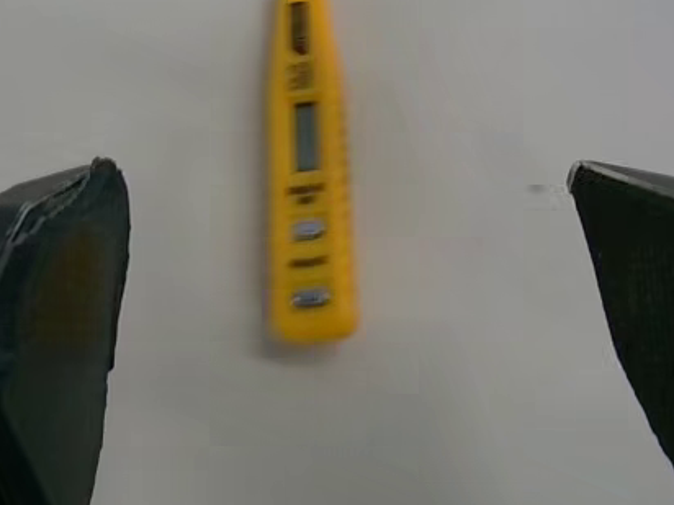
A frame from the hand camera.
Now find how far pixel (x=296, y=74) is from the tester pen at pixel (x=310, y=146). (in mm) Reply in plain English.
=> Measured in 3D, the distance from the tester pen at pixel (x=310, y=146) to pixel (x=296, y=74) is 18 millimetres.
What depth would a depth sensor at the camera report for the tester pen at pixel (x=310, y=146)? (in mm) Reply in plain English.
=> The tester pen at pixel (x=310, y=146) sits 140 millimetres from the camera.
Is the camera more than 200 millimetres away from pixel (x=324, y=365)?
=> no
How far is pixel (x=66, y=242) to pixel (x=241, y=79)? (in mm) Reply in plain English.
=> Taking depth into account, pixel (x=66, y=242) and pixel (x=241, y=79) are 84 millimetres apart.
